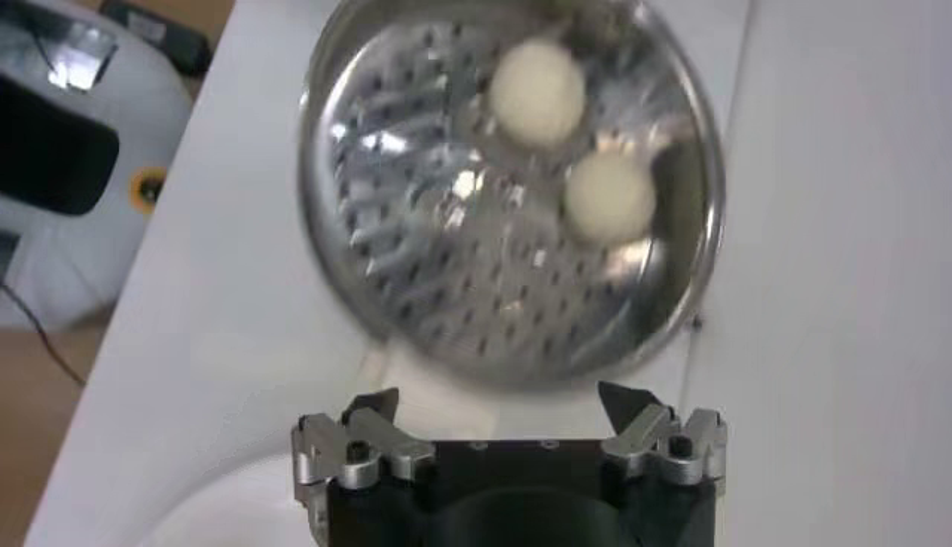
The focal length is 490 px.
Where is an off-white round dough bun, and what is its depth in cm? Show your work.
Location: (537, 89)
Edge pixels: (503, 57), (573, 128)
Size in the image = sqrt((573 - 503)^2 + (128 - 57)^2) = 100 px
Actual size ≈ 7.3 cm
Depth = focal length * actual size / size in the image = 490 * 7.3 / 100 = 35.8 cm
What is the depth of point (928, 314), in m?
0.682
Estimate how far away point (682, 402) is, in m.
0.573
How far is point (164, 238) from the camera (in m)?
0.432
